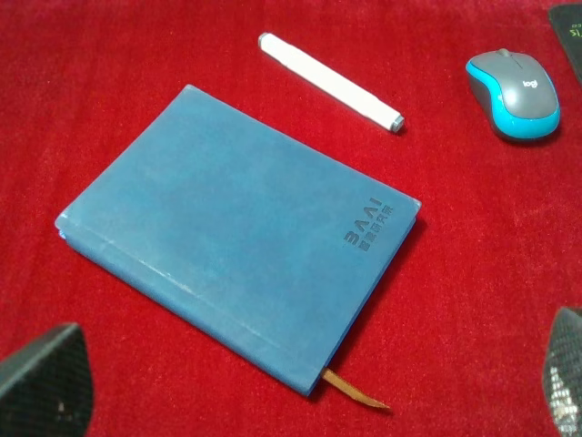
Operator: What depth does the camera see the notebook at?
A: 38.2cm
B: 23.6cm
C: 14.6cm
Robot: A
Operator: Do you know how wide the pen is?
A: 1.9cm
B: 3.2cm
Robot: A
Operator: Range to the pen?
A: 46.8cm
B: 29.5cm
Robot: A
